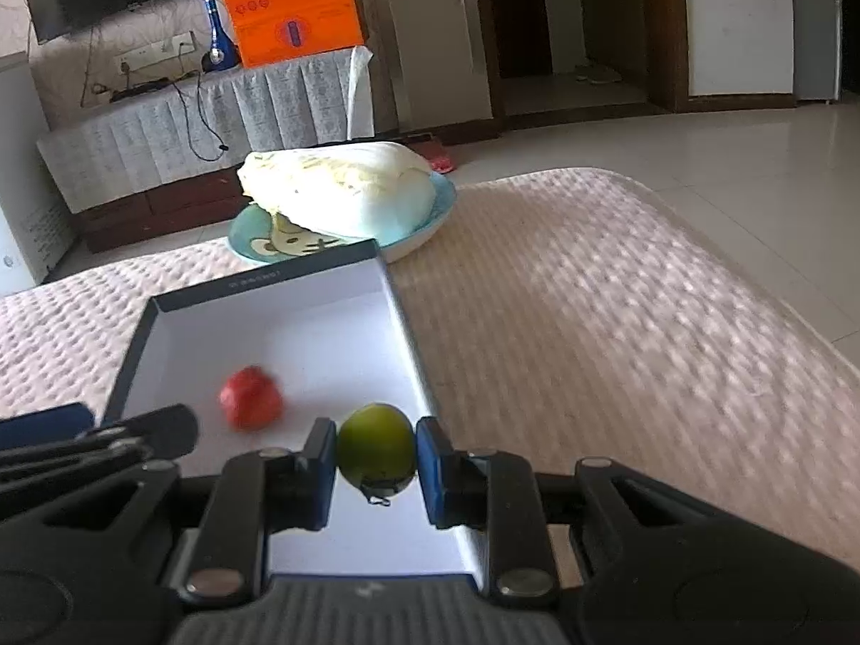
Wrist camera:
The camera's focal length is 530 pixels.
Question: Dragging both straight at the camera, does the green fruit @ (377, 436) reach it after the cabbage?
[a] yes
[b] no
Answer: b

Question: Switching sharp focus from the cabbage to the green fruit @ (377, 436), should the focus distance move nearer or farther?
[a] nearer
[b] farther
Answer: a

